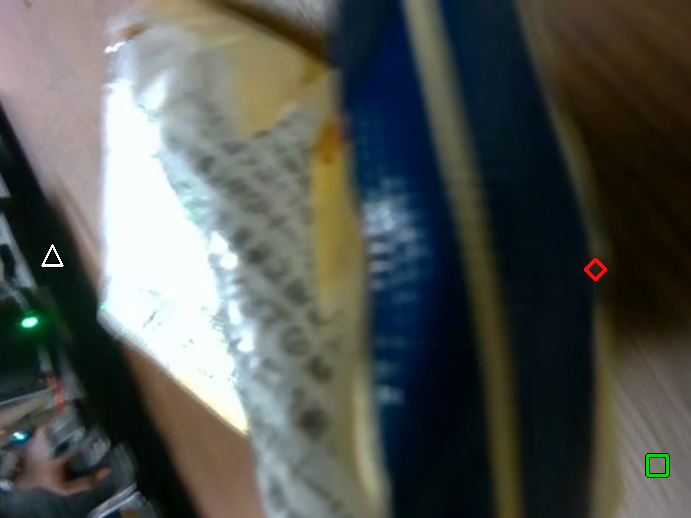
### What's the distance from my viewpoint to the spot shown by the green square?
Its depth is about 3.6 in.

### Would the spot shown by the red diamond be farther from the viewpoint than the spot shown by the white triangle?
nope

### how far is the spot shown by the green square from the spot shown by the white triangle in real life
I'd say 14.6 in.

